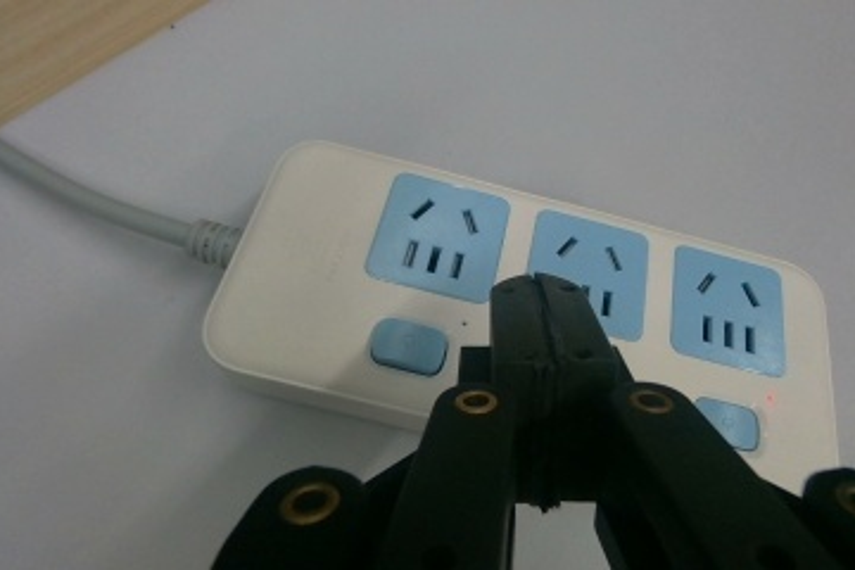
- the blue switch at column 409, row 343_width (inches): 0.5
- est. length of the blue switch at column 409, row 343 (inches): 0.7
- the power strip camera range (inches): 5.4
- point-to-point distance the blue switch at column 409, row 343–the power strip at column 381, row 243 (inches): 1.1
